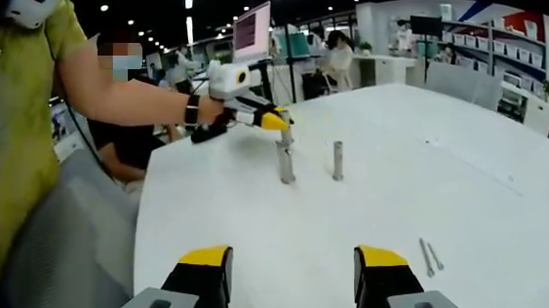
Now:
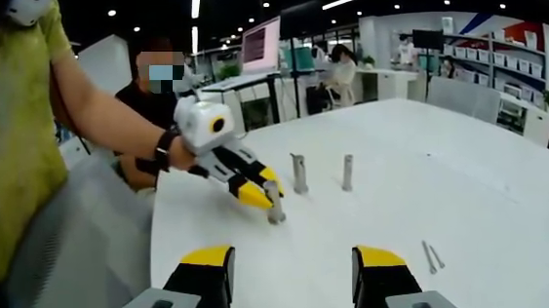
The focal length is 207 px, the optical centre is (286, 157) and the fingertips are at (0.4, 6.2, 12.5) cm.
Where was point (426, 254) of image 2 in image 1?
[424, 254]
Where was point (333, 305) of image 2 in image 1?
[332, 298]
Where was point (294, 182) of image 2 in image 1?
[280, 172]
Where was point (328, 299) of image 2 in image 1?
[326, 292]
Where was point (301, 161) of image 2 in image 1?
[286, 149]
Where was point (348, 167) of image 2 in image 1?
[338, 154]
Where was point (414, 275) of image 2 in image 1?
[416, 275]
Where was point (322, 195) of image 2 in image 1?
[312, 184]
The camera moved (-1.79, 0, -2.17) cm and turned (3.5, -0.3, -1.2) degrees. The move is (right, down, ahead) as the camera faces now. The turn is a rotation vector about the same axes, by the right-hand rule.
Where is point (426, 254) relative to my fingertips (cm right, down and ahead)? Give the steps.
Match in image 1: (424, 254)
Lens distortion: too large to triangulate
Depth ≈ 19.2 cm
Right of the camera ≈ 17.4 cm
Down from the camera ≈ 12.1 cm
From the fingertips = (right, down, depth) − fingertips = (17.4, 12.1, 19.2) − (0.4, 6.2, 12.5) = (17.0, 5.9, 6.7) cm
Would closing now pinch that exact spot? no
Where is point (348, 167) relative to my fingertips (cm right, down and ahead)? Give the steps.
Match in image 1: (338, 154)
Lens distortion: small
Without the rotation = (338, 154) rotated by (-3.5, 0.3, 1.2) degrees = (339, 168)
Disparity in x = 339 − 348 = -9 px, too small to triangulate
Depth ≈ 32.2 cm
Right of the camera ≈ 10.0 cm
Down from the camera ≈ 1.5 cm
From the fingertips = (right, down, depth) − fingertips = (10.0, 1.5, 32.2) − (0.4, 6.2, 12.5) = (9.6, -4.7, 19.7) cm
Would closing now pinch that exact spot? no
